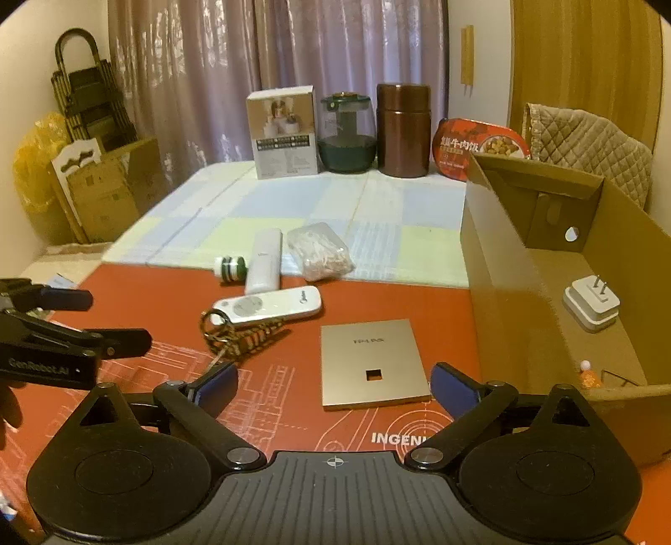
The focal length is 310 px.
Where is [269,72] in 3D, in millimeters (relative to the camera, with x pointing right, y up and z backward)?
(-297, 1002, -1169)

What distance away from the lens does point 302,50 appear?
44.47 inches

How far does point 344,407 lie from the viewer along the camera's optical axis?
0.767 feet

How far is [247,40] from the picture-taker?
43.39 inches

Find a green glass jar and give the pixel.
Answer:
[346,134]

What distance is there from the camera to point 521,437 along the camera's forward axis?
0.055 meters

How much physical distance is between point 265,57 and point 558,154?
1270 millimetres

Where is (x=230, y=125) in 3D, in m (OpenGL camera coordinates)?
(-0.547, 0.876, -1.432)

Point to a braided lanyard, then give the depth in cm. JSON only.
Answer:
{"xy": [241, 333], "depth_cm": 27.7}

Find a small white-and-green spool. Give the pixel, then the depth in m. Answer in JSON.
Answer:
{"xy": [230, 268], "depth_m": 0.358}

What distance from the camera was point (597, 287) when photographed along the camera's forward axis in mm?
265

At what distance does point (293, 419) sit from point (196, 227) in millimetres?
394

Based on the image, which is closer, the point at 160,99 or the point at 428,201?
the point at 428,201

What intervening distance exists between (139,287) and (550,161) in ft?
2.673

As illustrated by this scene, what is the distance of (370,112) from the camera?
0.558 meters

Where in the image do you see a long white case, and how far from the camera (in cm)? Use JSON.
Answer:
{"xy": [264, 260], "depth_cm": 37.4}

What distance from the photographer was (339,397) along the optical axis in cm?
23.6

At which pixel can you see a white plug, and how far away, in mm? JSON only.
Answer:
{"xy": [591, 304], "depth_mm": 254}

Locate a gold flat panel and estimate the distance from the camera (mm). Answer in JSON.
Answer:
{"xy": [373, 363], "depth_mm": 259}

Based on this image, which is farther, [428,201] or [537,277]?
[428,201]

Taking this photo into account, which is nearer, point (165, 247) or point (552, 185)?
point (552, 185)

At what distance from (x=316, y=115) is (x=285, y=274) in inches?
15.06

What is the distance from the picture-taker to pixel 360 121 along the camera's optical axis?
55.9 cm
